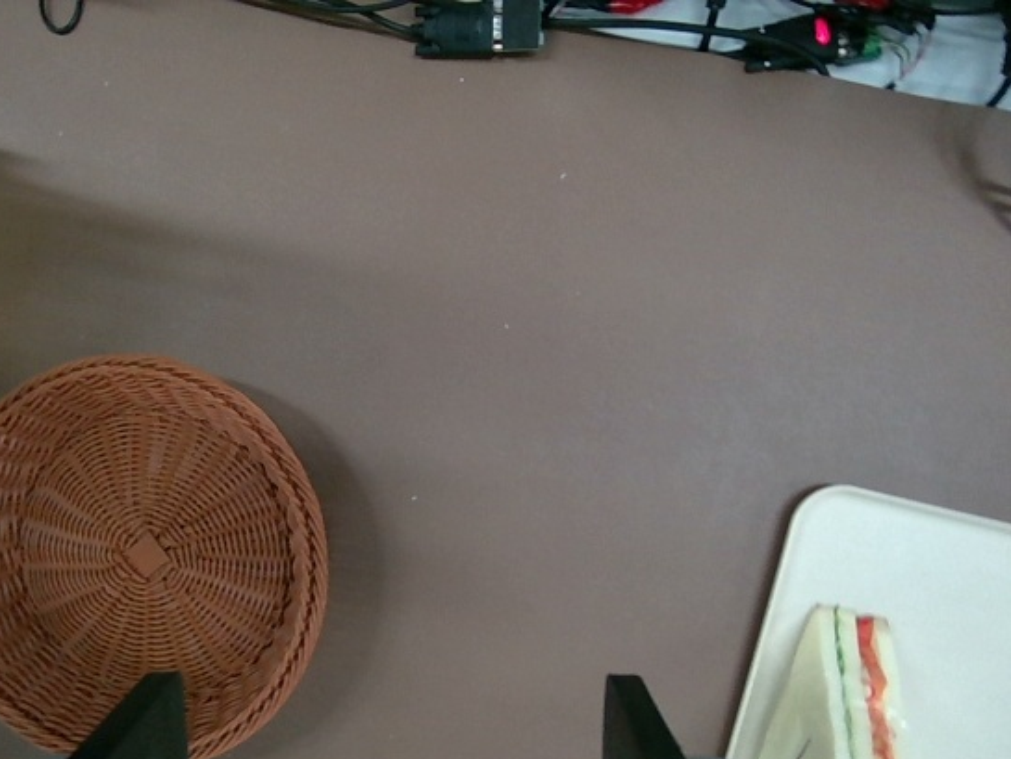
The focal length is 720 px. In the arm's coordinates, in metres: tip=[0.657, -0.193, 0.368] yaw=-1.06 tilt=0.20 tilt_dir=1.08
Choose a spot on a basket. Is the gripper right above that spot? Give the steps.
Basket: at (125, 550)
Spot straight below the gripper: (488, 526)
Offset right in the picture ≈ -0.273 m
Offset up in the picture ≈ -0.018 m
Picture right, in the arm's axes = (cos(yaw), sin(yaw)) = (cos(-1.06), sin(-1.06)) = (0.489, -0.872)
Picture up, in the arm's axes = (-sin(yaw), cos(yaw)) = (0.872, 0.489)
Move = offset right × picture right + offset up × picture up = -0.273 × (0.489, -0.872) + (-0.018) × (0.872, 0.489) = (-0.149, 0.229) m
Target = tip + move = (0.657, -0.193) + (-0.149, 0.229) = (0.508, 0.036) m
Length of the move = √((-0.149)² + 0.229²) = 0.273 m
Lined up (within 0.02 m)? 0.273 ≥ 0.02, so no
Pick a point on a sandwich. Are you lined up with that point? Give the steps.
Sandwich: at (848, 715)
Spot straight below the gripper: (488, 526)
Offset right in the picture ≈ 0.226 m
Offset up in the picture ≈ -0.112 m
Picture right, in the arm's axes = (cos(yaw), sin(yaw)) = (cos(-1.06), sin(-1.06)) = (0.489, -0.872)
Picture up, in the arm's axes = (-sin(yaw), cos(yaw)) = (0.872, 0.489)
Move = offset right × picture right + offset up × picture up = 0.226 × (0.489, -0.872) + (-0.112) × (0.872, 0.489) = (0.013, -0.252) m
Target = tip + move = (0.657, -0.193) + (0.013, -0.252) = (0.670, -0.445) m
Length of the move = √(0.013² + (-0.252)²) = 0.252 m
Lined up (within 0.02 m)? 0.252 ≥ 0.02, so no
